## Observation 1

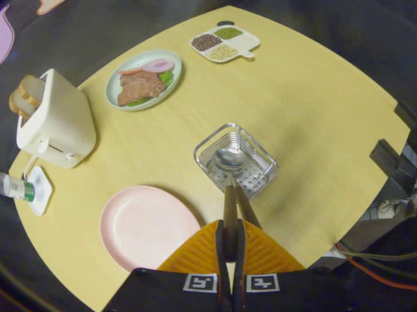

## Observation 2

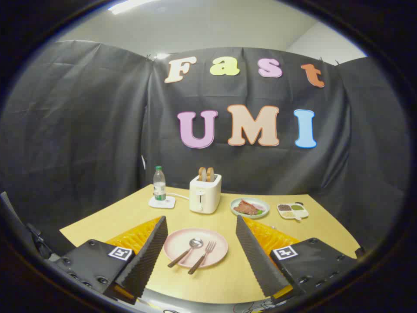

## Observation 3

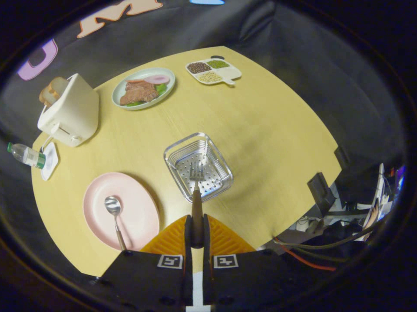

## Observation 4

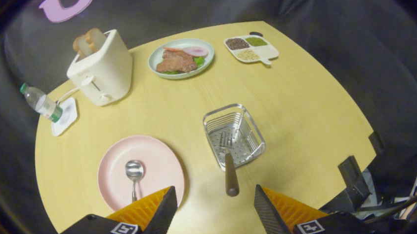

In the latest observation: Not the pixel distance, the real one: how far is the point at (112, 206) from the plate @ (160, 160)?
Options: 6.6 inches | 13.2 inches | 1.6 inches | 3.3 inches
6.6 inches
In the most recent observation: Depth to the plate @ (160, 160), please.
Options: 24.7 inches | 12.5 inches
12.5 inches
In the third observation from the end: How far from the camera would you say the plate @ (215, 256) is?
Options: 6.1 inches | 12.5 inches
12.5 inches
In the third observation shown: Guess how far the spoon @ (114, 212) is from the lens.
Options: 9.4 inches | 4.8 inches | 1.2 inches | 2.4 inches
9.4 inches
